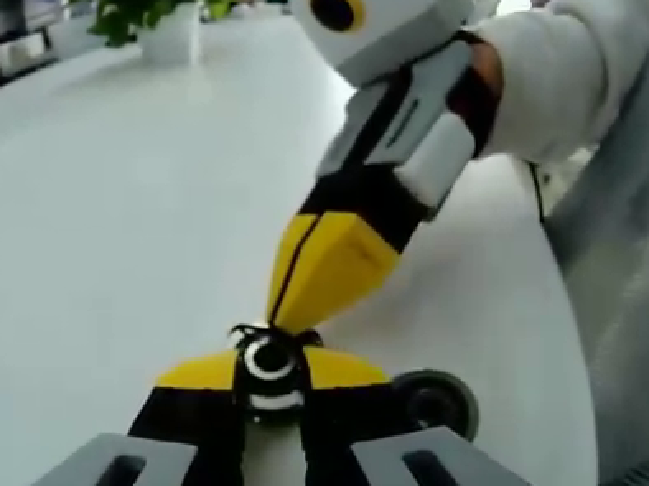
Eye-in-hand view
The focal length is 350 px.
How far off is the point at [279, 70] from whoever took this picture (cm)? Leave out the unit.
53.5

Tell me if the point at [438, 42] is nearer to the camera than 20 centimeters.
Yes.

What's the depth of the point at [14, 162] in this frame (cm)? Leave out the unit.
26.6

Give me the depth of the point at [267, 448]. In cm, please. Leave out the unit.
11.5

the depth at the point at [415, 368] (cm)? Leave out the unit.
14.7

